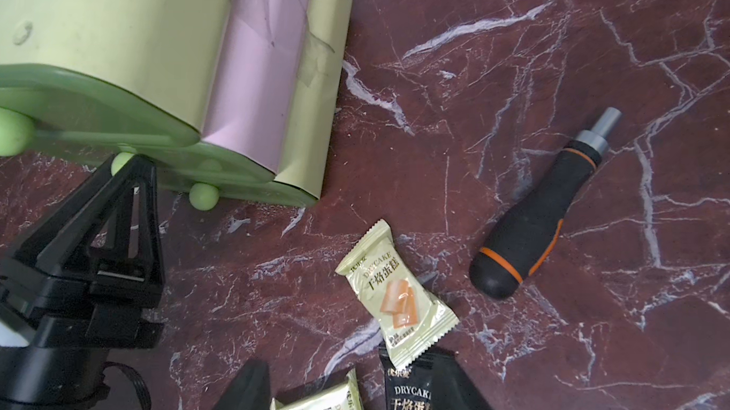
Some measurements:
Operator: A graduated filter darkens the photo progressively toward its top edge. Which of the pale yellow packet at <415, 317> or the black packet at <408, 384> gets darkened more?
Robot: the pale yellow packet
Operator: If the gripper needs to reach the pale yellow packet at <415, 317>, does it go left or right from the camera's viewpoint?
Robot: right
